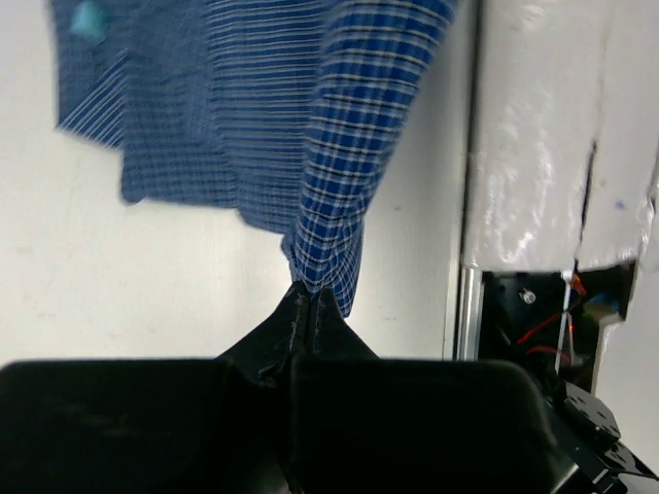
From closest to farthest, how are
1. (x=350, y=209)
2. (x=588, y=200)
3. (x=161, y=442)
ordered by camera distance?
(x=161, y=442), (x=350, y=209), (x=588, y=200)

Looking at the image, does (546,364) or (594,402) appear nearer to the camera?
(594,402)

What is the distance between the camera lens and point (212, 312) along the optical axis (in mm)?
369

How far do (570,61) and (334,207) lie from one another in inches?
10.57

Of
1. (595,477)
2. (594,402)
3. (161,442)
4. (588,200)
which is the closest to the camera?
(161,442)

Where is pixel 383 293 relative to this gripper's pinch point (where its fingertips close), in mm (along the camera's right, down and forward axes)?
(54, 22, 211)

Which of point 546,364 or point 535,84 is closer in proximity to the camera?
point 535,84

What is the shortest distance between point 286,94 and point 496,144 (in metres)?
0.168

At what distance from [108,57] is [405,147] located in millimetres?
240

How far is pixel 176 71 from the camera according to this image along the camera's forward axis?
1.023 ft

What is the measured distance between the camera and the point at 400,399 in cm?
3.2

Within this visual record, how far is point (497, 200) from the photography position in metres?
0.329

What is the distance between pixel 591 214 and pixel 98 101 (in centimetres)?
40.8

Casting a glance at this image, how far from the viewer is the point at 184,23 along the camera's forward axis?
0.301 meters

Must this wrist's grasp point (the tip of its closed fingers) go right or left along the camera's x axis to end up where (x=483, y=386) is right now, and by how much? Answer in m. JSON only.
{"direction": "right", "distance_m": 0.019}

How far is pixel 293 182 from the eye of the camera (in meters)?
0.307

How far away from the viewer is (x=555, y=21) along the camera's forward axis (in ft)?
0.957

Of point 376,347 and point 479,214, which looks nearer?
point 479,214

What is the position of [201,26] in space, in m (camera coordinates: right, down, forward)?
(-0.096, -0.168, 0.300)

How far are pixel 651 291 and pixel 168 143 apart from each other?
0.432m

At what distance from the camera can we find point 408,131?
321mm

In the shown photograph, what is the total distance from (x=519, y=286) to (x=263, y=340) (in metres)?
0.314

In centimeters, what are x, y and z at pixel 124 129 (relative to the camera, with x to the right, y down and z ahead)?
(-16.5, -9.8, 32.2)

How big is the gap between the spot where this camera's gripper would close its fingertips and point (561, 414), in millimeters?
203

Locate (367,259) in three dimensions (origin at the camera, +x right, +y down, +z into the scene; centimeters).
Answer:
(3.3, 0.8, 35.2)

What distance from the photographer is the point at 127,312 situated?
373 mm

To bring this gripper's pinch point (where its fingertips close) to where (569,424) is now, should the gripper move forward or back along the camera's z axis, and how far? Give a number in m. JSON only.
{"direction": "forward", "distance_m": 0.092}
